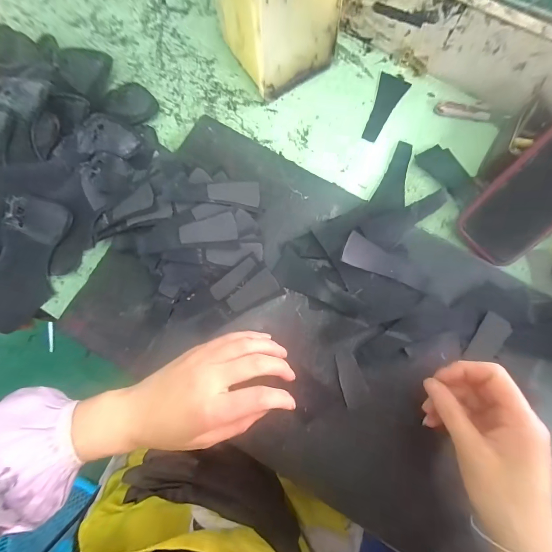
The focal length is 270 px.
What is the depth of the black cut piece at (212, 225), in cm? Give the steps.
Opposite edges: (179, 235), (236, 225)
Physical size ≈ 5.9 cm
Size in the image = sqrt((236 - 179)^2 + (235 - 225)^2) = 58 px
Distance from the camera = focal length * physical size / size in the image = 270 * 5.9 / 58 = 27.5 cm
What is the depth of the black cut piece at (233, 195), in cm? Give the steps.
Opposite edges: (207, 191), (260, 195)
Physical size ≈ 5.7 cm
Size in the image = sqrt((260 - 207)^2 + (195 - 191)^2) = 53 px
Distance from the camera = focal length * physical size / size in the image = 270 * 5.7 / 53 = 29.0 cm
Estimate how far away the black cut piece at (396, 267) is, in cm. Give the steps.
Opposite edges: (345, 242), (457, 298)
Physical size ≈ 13.3 cm
Size in the image = sqrt((457 - 345)^2 + (298 - 242)^2) = 125 px
Distance from the camera = focal length * physical size / size in the image = 270 * 13.3 / 125 = 28.7 cm
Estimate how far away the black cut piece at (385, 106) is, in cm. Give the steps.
Opposite edges: (393, 75), (373, 142)
Physical size ≈ 9.2 cm
Size in the image = sqrt((393 - 373)^2 + (142 - 75)^2) = 70 px
Distance from the camera = focal length * physical size / size in the image = 270 * 9.2 / 70 = 35.5 cm
